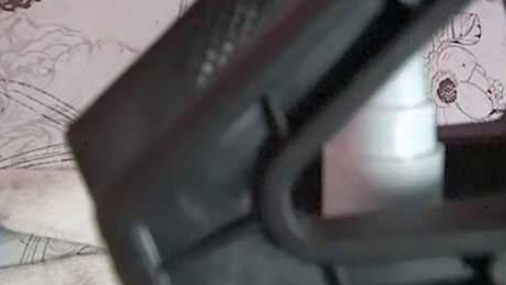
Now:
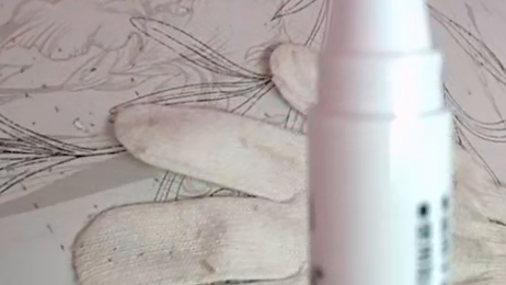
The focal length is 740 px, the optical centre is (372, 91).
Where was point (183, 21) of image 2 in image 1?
[45, 82]
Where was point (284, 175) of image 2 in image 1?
hidden
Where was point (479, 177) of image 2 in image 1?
hidden
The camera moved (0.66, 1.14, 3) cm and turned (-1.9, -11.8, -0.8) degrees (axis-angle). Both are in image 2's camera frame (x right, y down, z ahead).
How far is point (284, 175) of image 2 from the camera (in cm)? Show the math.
Match in image 1: hidden, so can't triangulate
Estimated depth ≈ 29.4 cm
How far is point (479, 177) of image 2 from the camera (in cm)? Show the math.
Match in image 1: hidden, so can't triangulate
Estimated depth ≈ 33.5 cm
